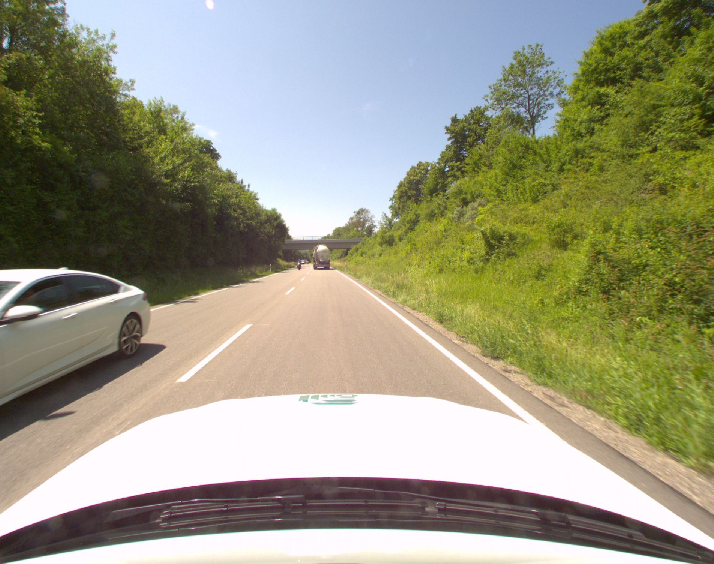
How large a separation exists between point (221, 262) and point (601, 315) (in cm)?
3528

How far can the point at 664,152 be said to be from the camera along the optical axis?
51.3 ft

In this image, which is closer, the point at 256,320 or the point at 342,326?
the point at 342,326

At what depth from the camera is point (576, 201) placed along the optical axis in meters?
18.8

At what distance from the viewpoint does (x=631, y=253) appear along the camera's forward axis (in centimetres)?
955

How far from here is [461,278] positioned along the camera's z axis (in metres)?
19.1

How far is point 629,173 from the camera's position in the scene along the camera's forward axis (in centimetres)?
1740

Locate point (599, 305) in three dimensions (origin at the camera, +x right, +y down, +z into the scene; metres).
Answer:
(5.90, 0.55, 9.67)

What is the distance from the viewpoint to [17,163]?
11037 millimetres

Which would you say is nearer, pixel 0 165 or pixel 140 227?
pixel 0 165

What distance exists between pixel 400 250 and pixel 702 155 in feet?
97.6

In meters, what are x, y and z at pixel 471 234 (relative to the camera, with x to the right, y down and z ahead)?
(7.35, -3.14, 24.45)

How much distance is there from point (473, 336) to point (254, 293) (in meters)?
12.1

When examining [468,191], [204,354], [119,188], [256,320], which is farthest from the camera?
[468,191]

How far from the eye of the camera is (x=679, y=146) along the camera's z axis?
49.2 ft

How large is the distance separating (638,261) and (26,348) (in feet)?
38.0

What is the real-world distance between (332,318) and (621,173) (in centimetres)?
1576

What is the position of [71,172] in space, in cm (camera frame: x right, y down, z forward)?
(-1201, -450, 1391)

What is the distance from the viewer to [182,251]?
1008 inches

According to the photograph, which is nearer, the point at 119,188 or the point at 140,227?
the point at 119,188

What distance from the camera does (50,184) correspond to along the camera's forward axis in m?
13.9

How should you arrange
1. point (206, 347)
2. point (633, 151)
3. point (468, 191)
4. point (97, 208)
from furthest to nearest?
point (468, 191) > point (633, 151) > point (97, 208) > point (206, 347)

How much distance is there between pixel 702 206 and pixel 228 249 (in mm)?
37745
